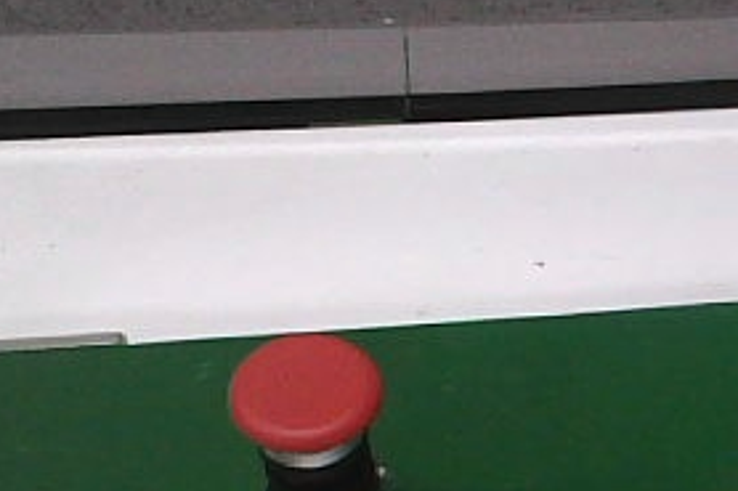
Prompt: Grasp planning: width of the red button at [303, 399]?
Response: around 1.5 inches

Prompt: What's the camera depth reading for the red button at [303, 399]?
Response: around 12.6 inches

